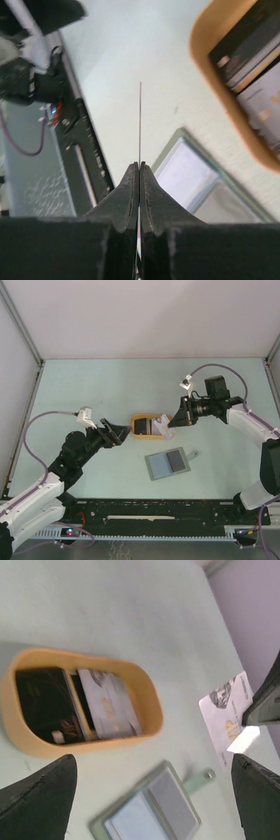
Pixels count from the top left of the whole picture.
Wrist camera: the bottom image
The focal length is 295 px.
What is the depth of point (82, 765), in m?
0.320
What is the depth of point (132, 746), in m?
0.384
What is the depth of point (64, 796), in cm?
12.8
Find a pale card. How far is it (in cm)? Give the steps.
Position in the image: (108, 704)
Edge pixels: (100, 671), (119, 737)
Size in pixels = √((119 − 100)² + (737 − 671)²) = 69 px
Real size ≈ 8.7 cm
Depth = focal length × real size ÷ size in pixels = 295 × 8.7 ÷ 69 = 37.2 cm
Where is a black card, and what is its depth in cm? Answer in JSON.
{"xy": [47, 700], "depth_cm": 29.5}
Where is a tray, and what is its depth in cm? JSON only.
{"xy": [5, 707], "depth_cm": 25.9}
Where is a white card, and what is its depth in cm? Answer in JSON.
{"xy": [224, 721], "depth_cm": 26.0}
